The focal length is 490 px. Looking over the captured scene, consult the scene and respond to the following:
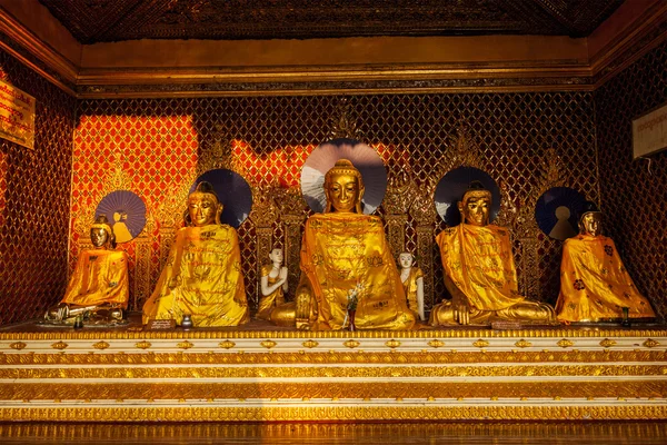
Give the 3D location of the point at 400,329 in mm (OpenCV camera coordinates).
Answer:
(623, 994, 4504)

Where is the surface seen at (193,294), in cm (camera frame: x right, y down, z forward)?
(-145, 75, 506)

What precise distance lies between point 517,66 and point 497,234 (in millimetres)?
2432

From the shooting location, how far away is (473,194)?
220 inches

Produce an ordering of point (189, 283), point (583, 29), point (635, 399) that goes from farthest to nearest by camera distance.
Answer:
point (583, 29) > point (189, 283) > point (635, 399)

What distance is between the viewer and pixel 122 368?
427 centimetres

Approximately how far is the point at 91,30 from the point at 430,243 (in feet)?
17.0

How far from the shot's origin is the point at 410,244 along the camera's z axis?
6.38 meters

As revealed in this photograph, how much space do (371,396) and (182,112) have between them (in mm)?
4597

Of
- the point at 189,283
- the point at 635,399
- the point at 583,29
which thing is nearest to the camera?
the point at 635,399

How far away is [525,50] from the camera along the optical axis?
21.1ft

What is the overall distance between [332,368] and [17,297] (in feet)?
12.0

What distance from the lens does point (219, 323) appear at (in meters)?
4.98

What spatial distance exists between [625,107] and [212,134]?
515 centimetres

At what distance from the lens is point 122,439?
3557 mm

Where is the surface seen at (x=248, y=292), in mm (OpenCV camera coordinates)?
(-1115, 911, 6371)

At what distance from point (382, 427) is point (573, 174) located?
4393 millimetres

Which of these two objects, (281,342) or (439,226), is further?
(439,226)

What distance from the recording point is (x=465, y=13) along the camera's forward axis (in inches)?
238

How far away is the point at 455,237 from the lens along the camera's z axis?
5.52 metres

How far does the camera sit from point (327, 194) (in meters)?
5.59

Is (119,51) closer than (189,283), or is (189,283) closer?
(189,283)
